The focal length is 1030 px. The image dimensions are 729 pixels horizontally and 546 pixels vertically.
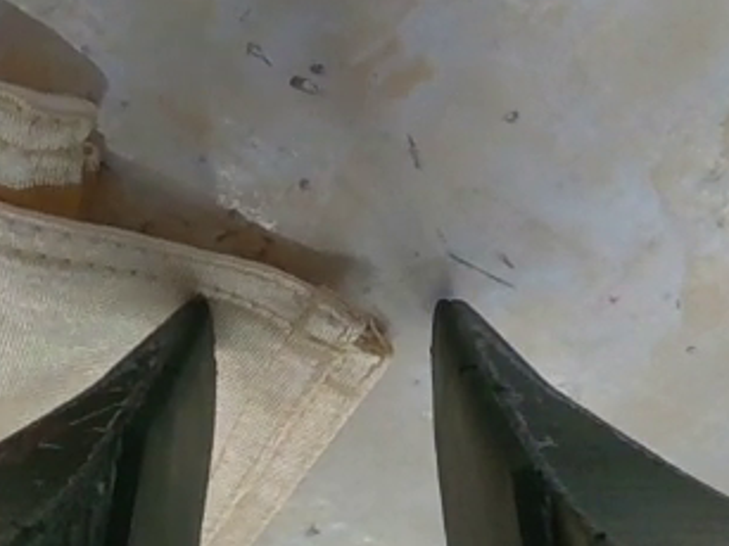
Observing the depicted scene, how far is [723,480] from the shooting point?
18.4 cm

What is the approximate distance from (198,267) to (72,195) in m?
0.019

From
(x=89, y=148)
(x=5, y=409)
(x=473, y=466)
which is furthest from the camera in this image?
(x=5, y=409)

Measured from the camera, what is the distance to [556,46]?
0.408ft

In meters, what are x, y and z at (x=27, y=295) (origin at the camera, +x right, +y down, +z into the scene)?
(-0.047, 0.003, 0.143)

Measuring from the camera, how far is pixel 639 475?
8.7 centimetres

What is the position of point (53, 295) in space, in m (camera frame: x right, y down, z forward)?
(-0.043, 0.003, 0.143)

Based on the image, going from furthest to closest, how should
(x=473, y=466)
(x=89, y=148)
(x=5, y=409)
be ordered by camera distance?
(x=5, y=409)
(x=89, y=148)
(x=473, y=466)

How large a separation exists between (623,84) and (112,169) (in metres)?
0.066

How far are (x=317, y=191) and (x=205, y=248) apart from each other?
0.72 inches

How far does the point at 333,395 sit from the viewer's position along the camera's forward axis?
0.160 m

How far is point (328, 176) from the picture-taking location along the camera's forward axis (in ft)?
0.445

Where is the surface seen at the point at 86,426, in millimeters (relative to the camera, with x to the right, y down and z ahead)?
(-26, 14, 97)

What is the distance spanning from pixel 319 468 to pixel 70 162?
7.2 centimetres

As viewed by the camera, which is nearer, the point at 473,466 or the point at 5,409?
the point at 473,466

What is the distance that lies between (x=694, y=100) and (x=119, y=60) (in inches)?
2.86

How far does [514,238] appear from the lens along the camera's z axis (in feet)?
0.475

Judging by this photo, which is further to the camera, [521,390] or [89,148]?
[89,148]

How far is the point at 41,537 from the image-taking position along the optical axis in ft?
0.227

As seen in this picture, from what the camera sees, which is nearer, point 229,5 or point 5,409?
point 229,5

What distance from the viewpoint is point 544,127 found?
133mm

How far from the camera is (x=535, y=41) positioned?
124mm

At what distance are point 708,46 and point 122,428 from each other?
0.083 meters
